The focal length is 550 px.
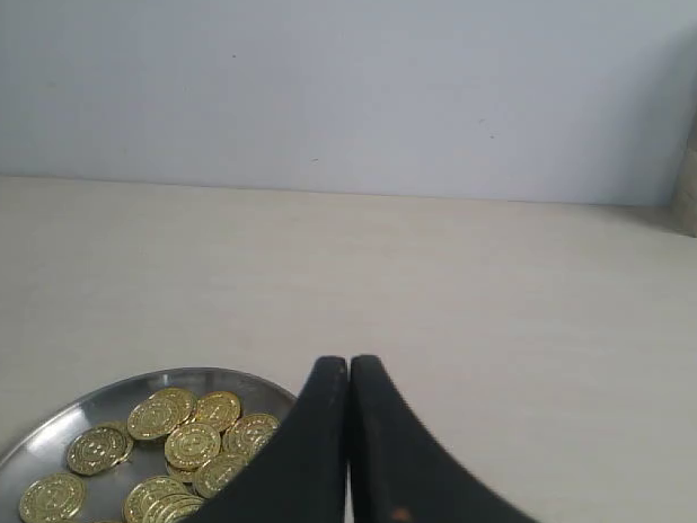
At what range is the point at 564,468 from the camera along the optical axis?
0.356m

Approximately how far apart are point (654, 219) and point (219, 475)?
57.2 cm

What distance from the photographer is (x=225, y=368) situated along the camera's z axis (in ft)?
1.408

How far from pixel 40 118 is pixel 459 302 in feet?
1.846

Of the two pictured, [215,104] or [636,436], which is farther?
[215,104]

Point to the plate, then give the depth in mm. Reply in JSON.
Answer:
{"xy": [98, 404], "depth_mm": 380}

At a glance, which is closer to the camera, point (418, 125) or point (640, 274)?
point (640, 274)

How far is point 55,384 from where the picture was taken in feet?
1.349

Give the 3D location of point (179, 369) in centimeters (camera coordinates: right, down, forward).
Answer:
(-12.1, 7.7, 40.3)

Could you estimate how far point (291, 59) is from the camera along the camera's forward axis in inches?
24.46

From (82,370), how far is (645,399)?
1.361 ft

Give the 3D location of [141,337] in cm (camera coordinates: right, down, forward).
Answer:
(-17.0, 6.2, 46.0)

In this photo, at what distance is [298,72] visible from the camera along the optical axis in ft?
2.067

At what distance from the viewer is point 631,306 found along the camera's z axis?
1.663ft

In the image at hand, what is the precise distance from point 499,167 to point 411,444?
0.635 m

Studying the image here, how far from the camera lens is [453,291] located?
20.62 inches

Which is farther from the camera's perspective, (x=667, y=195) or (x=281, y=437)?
(x=667, y=195)

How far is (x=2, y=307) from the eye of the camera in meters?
0.494
